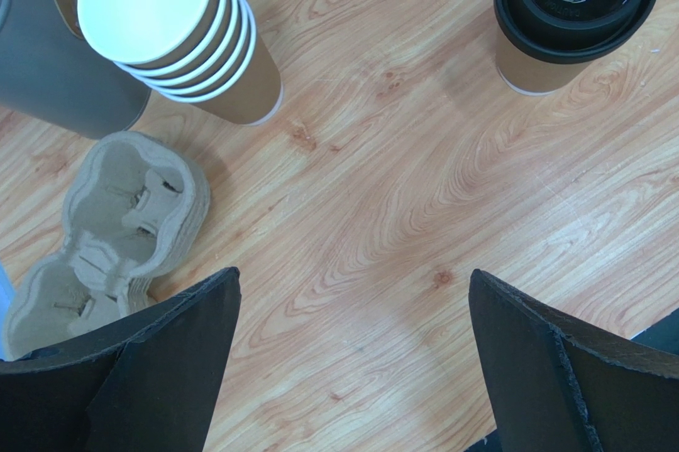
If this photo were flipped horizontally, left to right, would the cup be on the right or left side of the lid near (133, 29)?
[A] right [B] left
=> B
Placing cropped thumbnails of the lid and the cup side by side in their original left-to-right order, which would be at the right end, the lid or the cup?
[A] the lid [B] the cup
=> B
